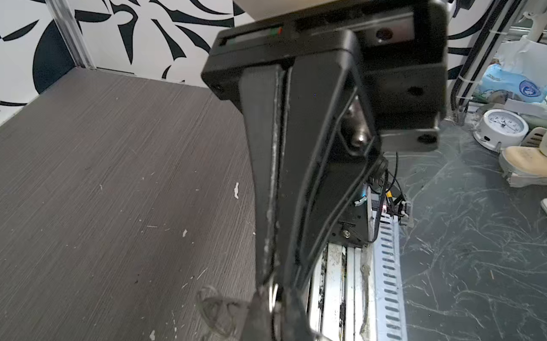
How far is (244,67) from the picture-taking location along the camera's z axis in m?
0.117

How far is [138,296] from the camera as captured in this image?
16.22 inches

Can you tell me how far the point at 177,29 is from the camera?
0.705 metres

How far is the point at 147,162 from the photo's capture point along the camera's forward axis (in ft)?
1.867

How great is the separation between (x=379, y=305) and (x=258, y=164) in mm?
382

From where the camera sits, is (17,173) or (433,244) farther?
(17,173)

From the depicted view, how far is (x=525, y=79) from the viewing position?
2.147 ft

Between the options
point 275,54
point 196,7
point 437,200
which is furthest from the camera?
point 196,7

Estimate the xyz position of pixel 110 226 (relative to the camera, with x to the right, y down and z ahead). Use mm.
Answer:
(-269, 84, 479)

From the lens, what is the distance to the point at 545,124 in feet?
1.851

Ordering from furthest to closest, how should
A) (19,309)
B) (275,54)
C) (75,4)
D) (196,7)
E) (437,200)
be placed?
1. (75,4)
2. (196,7)
3. (437,200)
4. (19,309)
5. (275,54)

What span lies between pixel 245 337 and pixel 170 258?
41.0cm

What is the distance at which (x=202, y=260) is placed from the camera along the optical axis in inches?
17.59

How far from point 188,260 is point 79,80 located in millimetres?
609

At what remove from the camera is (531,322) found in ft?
1.301

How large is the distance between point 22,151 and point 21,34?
290 mm

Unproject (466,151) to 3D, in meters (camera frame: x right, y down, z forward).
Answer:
(0.403, -0.039, 0.596)

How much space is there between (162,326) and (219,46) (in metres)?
0.376

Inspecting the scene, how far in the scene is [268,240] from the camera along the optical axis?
0.100m

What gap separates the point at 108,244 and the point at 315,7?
0.476m

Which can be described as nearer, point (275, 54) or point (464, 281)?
point (275, 54)

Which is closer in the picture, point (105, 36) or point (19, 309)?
point (19, 309)

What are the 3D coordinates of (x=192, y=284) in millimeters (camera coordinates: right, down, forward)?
(-116, 151, 424)
